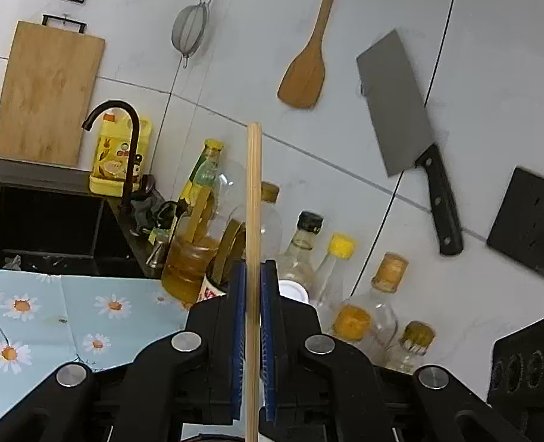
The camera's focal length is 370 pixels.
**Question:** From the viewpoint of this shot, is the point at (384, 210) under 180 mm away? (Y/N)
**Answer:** N

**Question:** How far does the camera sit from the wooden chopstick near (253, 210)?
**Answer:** 141 mm

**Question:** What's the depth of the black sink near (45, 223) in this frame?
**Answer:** 865 mm

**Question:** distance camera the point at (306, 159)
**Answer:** 567 mm

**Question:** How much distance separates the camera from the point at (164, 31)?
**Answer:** 909 mm

